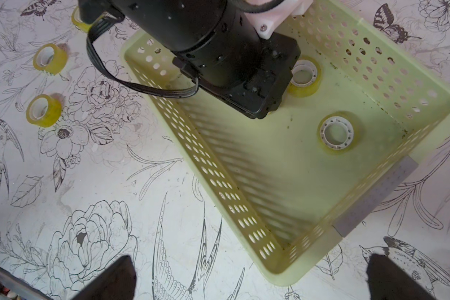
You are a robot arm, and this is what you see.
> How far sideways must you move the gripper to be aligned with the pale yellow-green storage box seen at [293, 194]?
45 mm right
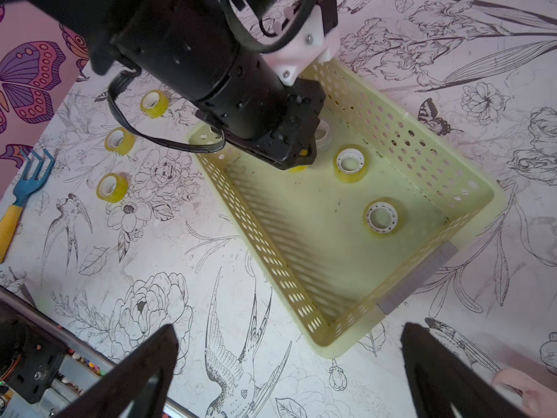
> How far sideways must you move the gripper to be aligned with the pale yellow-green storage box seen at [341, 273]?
61 mm right
